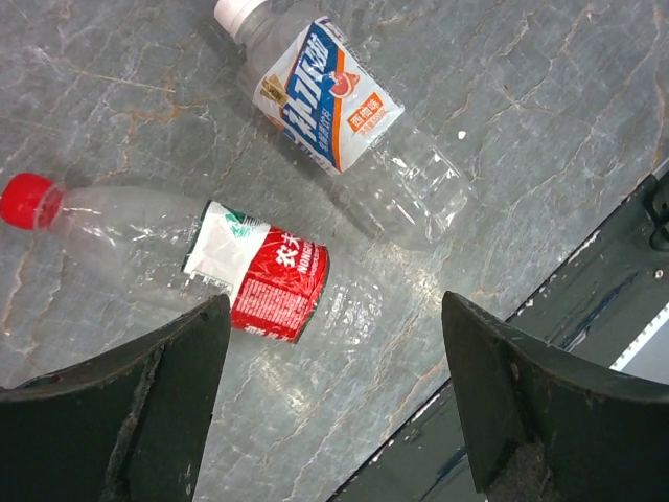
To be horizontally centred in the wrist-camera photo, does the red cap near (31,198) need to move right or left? Right
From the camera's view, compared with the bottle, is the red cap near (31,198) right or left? Left
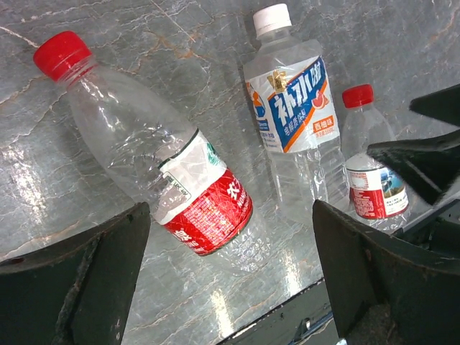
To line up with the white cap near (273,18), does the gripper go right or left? Right
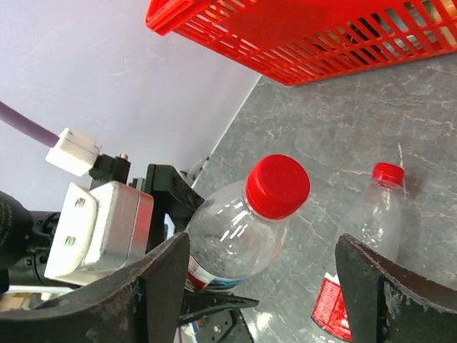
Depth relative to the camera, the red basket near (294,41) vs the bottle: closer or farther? Farther
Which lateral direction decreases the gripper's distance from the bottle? Left
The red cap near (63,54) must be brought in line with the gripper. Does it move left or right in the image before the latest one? Right
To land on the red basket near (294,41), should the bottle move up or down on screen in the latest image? Up
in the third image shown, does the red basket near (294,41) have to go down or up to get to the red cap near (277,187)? Down
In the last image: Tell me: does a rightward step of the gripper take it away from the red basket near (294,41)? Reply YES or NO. NO
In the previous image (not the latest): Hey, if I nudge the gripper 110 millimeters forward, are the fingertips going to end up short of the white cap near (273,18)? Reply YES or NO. YES
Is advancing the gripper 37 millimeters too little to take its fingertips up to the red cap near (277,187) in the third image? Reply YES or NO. NO
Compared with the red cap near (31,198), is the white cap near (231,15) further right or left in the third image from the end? Right
